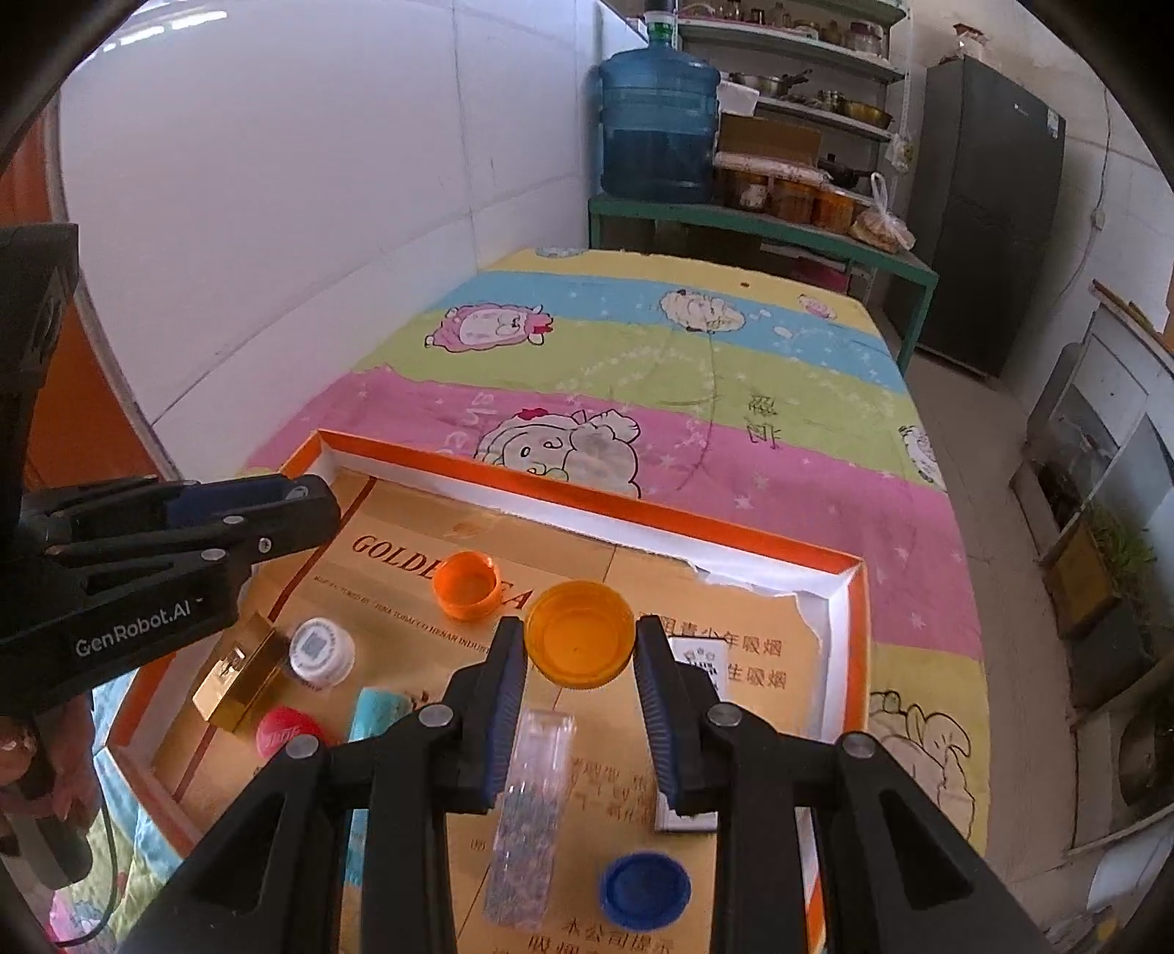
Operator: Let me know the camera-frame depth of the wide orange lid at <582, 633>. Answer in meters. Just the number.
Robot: 0.118
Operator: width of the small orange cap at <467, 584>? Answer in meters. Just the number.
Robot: 0.031
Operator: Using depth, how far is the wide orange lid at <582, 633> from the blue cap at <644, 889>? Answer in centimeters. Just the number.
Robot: 9.5
